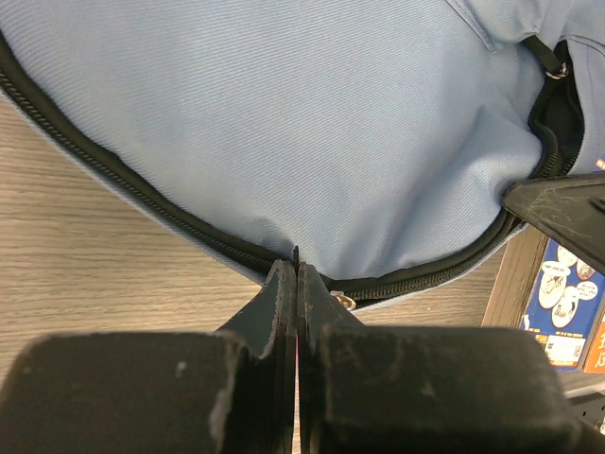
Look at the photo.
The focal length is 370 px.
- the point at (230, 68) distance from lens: 16.9cm.
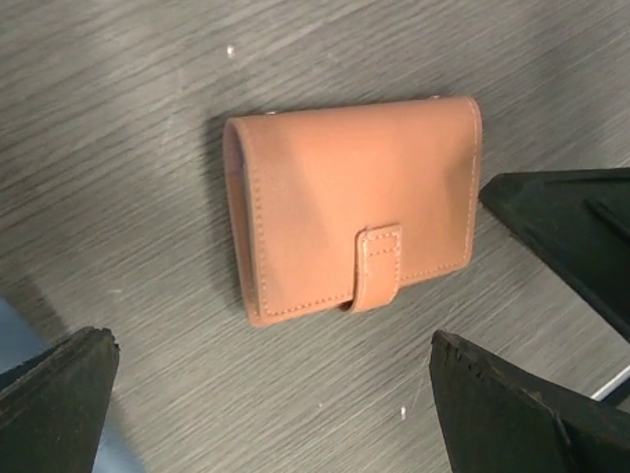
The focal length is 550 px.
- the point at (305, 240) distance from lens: 19.4cm.
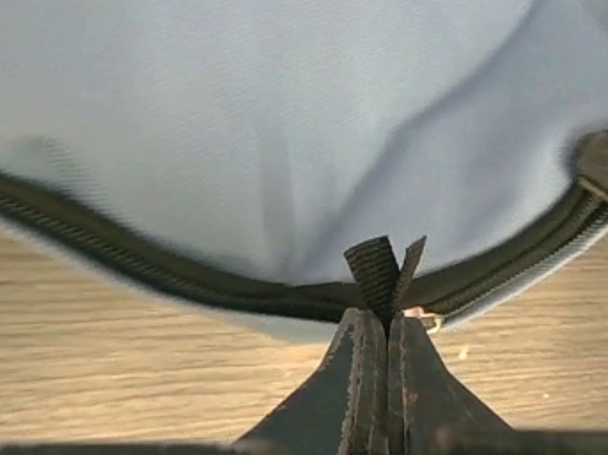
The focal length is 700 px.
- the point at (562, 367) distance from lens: 27.8cm.
